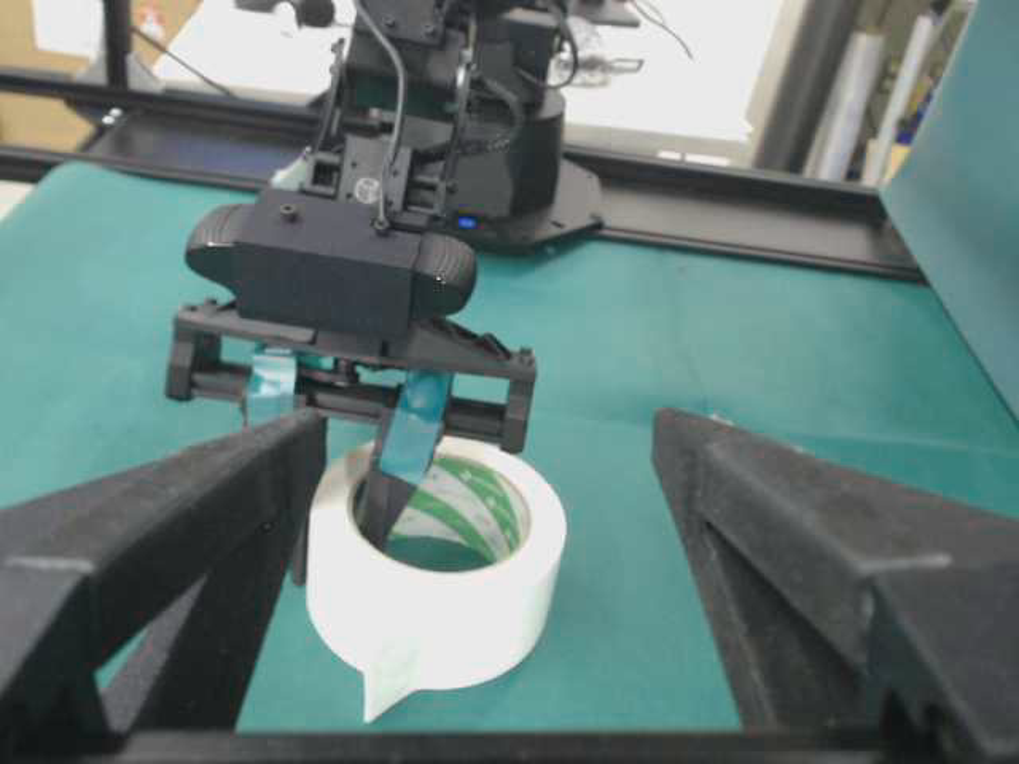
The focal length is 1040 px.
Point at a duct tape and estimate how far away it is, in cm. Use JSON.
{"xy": [416, 627], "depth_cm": 37.6}
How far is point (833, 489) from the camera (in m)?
0.102
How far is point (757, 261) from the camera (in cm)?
80.5
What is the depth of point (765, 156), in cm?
339.7
